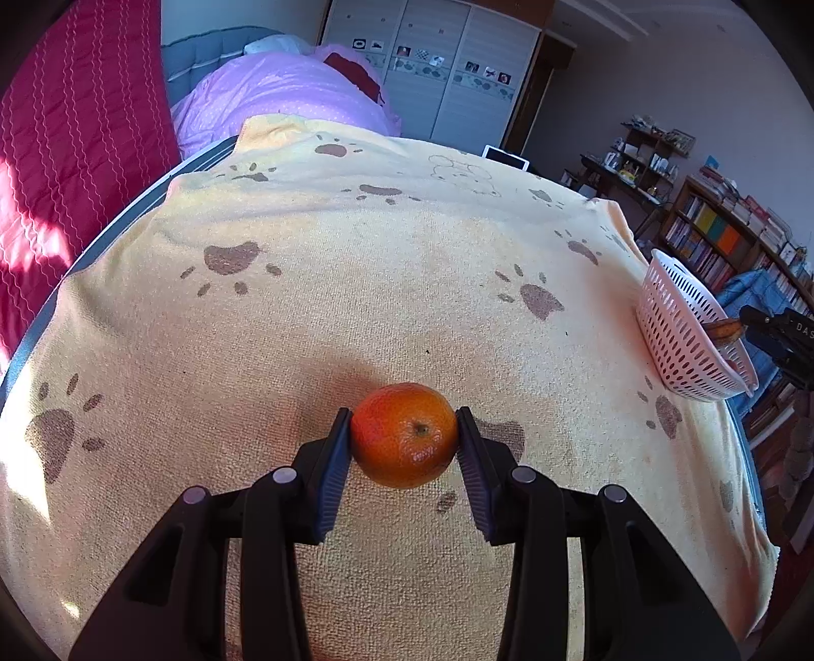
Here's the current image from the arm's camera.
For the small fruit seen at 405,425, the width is 36 millimeters.
